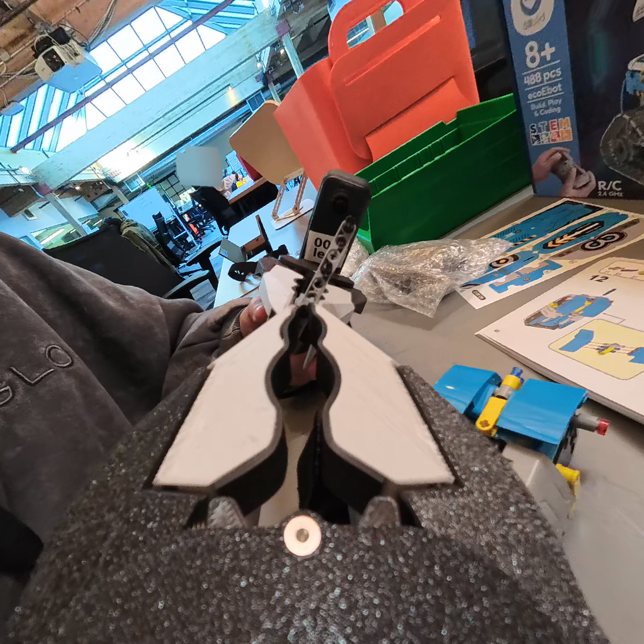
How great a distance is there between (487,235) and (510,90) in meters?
0.715

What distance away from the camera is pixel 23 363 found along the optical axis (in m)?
0.226

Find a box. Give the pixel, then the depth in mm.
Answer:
[595,82], 301 mm

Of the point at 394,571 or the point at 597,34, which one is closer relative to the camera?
the point at 394,571

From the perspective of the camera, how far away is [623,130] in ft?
1.000

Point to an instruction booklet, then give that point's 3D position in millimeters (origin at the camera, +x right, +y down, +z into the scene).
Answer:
[595,341], at (182, 14, 218)

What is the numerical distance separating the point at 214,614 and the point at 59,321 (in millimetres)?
362

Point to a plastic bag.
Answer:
(424,265)

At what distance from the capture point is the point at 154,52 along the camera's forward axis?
4.998 m

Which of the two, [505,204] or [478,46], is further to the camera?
[478,46]

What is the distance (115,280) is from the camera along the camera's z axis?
112.0 centimetres

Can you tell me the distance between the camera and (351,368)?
3.71 inches

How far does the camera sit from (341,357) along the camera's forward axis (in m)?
0.099

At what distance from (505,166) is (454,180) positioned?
7.7 centimetres

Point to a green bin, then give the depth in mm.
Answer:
(448, 178), 419 mm

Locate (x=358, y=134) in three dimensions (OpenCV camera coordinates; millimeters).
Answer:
(61, -331, 571)

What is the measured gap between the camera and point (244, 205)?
9.623 ft

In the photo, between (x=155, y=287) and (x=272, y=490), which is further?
(x=155, y=287)

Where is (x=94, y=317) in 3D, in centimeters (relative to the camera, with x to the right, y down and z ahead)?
(-24.7, -0.5, 31.9)

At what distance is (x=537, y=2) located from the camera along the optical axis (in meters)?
0.302

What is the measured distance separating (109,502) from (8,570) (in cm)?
20.2
